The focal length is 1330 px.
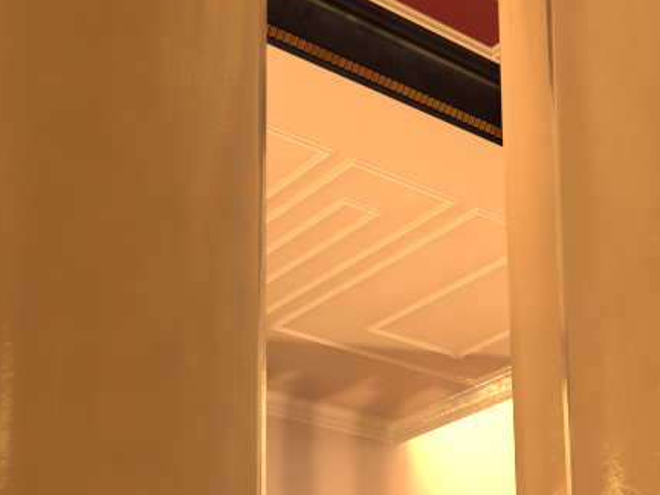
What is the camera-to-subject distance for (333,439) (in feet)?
40.2

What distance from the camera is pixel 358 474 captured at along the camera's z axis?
12288 mm

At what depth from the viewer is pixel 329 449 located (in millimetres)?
12179

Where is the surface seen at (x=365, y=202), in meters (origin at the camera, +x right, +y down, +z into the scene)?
(0.22, -0.27, 8.91)

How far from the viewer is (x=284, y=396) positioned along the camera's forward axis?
39.4ft

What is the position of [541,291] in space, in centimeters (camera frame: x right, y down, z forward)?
(27, 5, 174)

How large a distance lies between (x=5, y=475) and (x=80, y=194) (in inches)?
9.6

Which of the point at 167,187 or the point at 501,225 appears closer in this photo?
the point at 167,187

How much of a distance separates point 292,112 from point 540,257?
6.28m

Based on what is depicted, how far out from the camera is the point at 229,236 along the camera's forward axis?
1206mm

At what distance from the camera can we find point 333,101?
7884 millimetres

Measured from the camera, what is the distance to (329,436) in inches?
482

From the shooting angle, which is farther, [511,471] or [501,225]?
[511,471]

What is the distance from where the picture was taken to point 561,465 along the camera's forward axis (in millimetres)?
1616

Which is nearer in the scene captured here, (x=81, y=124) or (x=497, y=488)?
(x=81, y=124)

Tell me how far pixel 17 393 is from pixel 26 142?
0.22m

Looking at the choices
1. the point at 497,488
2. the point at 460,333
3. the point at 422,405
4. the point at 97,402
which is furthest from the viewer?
the point at 497,488

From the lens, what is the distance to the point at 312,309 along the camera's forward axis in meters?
10.4

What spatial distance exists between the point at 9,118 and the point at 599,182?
73 cm

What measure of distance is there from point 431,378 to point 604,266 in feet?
37.0

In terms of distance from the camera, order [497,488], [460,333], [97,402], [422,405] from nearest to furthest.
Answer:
[97,402], [460,333], [422,405], [497,488]

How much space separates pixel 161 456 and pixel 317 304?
9.17 m

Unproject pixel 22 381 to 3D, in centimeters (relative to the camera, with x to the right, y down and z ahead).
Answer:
(-24, 10, 106)
